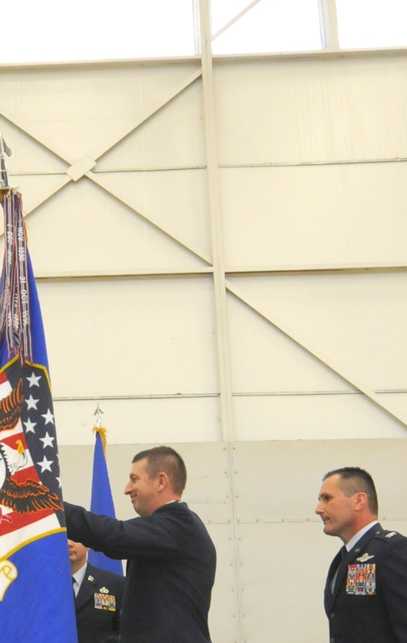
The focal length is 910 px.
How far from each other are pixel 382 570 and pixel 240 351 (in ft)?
15.2

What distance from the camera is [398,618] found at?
300 cm

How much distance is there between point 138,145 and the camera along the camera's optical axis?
27.0 ft

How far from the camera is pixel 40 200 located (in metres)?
7.94

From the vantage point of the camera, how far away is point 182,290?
7.83 metres

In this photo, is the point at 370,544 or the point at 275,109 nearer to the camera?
the point at 370,544

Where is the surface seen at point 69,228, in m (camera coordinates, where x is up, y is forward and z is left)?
(0.80, 7.91, 1.17)

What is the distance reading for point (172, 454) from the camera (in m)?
3.21

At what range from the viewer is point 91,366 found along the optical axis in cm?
749

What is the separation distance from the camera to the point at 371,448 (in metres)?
7.29

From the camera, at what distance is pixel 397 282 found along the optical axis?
7963 millimetres

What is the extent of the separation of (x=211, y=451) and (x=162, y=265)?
1.69m

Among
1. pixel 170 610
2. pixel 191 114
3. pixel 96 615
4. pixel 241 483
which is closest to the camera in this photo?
pixel 170 610

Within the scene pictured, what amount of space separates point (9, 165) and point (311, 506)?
3866mm

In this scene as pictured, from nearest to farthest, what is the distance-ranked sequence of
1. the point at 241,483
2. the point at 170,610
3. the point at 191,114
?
the point at 170,610 < the point at 241,483 < the point at 191,114

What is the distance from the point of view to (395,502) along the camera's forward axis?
7141mm

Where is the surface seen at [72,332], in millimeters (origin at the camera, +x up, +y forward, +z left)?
(-94, 7571, 1096)

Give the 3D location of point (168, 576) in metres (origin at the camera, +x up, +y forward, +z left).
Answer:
(-0.85, 2.98, 0.12)

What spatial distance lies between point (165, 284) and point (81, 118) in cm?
174

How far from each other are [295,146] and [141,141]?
4.46 feet

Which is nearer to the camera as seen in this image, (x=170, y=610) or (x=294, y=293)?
(x=170, y=610)

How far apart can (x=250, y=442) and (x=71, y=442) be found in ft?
4.67

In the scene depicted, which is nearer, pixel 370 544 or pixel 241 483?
pixel 370 544
